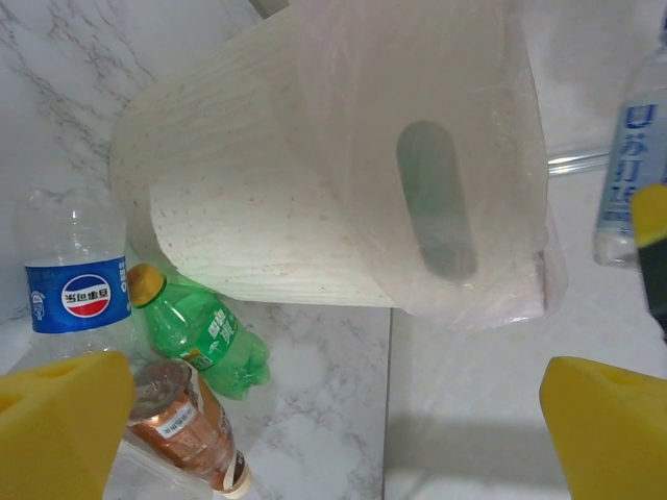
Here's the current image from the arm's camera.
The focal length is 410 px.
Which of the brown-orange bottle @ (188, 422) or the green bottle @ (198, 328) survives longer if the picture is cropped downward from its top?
the brown-orange bottle
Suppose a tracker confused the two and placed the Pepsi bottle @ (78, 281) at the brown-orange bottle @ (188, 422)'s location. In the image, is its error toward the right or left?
right
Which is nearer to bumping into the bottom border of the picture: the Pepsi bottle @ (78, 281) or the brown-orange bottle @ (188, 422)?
the brown-orange bottle
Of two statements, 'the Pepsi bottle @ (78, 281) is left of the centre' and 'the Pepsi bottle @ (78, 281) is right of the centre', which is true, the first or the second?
the first
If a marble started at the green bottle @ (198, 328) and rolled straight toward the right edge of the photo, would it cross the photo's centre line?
yes
